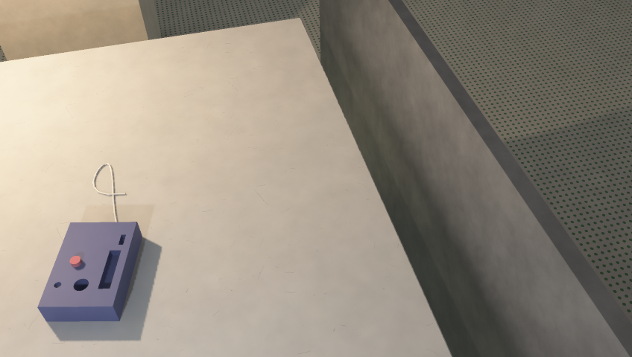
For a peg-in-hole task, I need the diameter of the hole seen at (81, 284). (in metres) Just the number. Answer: 0.02
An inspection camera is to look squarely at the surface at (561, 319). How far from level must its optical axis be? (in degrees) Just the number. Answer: 0
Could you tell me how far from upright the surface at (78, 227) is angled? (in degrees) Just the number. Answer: 90
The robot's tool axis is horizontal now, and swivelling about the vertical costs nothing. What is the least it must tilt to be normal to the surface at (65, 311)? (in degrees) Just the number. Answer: 0
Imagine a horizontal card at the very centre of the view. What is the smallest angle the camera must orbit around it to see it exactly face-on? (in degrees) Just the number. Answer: 45
